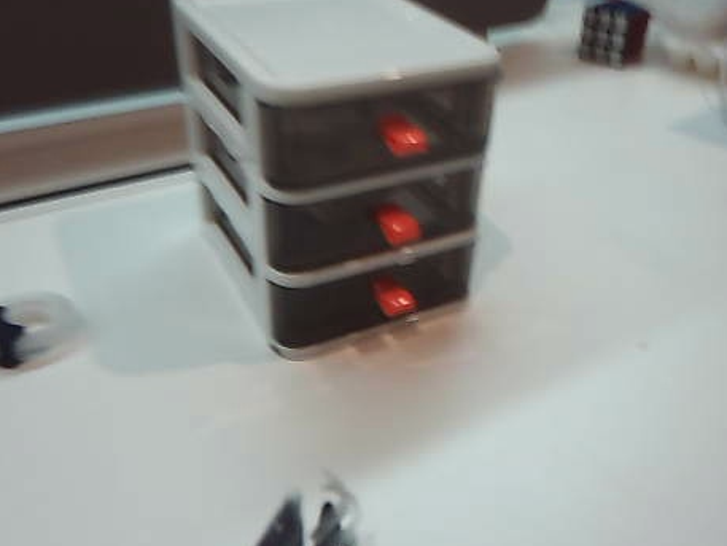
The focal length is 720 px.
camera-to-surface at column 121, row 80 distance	66.6 centimetres
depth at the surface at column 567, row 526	32.4 centimetres
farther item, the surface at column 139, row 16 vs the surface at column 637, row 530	The surface at column 139, row 16
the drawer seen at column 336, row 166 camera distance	35.4 centimetres
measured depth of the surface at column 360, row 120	34.6 centimetres
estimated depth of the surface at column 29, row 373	39.2 centimetres
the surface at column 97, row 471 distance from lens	34.1 centimetres
